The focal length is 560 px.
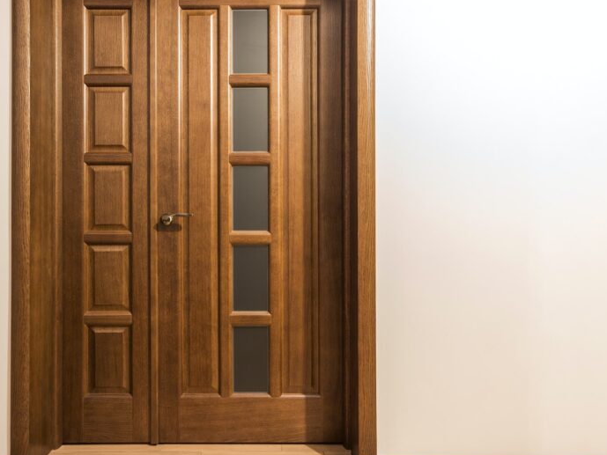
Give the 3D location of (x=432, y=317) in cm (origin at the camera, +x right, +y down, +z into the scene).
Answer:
(47, 33, 209)

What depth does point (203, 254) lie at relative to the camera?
2.28m

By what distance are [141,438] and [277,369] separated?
63cm

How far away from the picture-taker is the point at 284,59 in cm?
229

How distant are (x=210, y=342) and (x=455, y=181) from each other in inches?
45.8

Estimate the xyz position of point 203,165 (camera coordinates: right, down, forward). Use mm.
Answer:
(-414, -256, 2273)

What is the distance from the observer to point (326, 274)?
7.60 ft

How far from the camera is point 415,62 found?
206cm

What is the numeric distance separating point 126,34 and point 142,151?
0.49 meters

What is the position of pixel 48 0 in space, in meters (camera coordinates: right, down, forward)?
(-1.03, -0.91, 2.14)

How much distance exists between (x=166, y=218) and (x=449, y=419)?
1332 millimetres

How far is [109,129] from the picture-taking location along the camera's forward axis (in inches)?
88.5

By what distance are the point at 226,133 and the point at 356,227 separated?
673mm

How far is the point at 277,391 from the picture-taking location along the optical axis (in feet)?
7.59

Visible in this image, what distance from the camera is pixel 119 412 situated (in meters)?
2.27

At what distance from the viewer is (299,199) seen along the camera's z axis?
231cm

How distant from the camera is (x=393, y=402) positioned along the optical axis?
6.85 feet

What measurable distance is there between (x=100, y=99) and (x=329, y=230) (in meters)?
1.09
